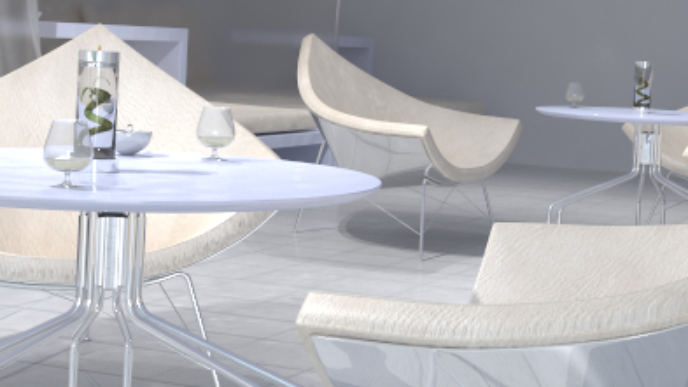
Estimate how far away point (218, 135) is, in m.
2.668
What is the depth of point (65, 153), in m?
2.108
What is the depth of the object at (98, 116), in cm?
240.5
